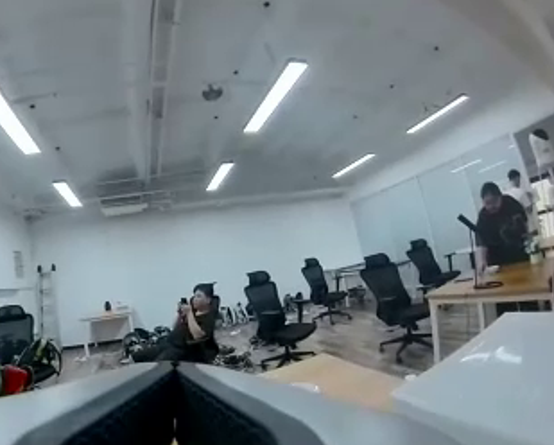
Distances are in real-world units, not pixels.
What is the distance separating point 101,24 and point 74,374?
449.8cm

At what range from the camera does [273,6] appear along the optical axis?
2.486 m

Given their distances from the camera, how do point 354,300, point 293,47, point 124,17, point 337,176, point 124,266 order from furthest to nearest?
point 337,176 → point 354,300 → point 124,266 → point 293,47 → point 124,17

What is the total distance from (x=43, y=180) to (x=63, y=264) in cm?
190.9

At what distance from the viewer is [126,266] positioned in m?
4.946

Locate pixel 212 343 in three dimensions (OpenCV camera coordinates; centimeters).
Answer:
(-59.1, 121.9, 252.4)

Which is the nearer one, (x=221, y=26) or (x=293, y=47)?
(x=221, y=26)

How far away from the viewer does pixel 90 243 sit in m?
4.693

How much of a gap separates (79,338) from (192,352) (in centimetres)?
392.1

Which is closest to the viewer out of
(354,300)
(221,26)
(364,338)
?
(221,26)

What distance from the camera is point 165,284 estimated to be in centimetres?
524.5

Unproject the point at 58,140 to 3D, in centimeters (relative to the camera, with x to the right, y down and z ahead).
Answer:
(-297.1, -124.5, 290.5)

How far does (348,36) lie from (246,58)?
135.7 centimetres

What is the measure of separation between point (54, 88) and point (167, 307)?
455.6 centimetres

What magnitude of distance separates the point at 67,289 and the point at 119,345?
1.640 m

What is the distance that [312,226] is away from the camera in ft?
22.655

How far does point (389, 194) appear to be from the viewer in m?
6.745

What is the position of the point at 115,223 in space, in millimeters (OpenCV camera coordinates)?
(-3343, -9, 4999)

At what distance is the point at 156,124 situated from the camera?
3.546 meters

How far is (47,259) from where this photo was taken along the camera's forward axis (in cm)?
423.5

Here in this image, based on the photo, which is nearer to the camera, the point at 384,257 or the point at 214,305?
the point at 214,305

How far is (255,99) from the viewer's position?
160.69 inches

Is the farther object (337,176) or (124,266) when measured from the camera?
(337,176)
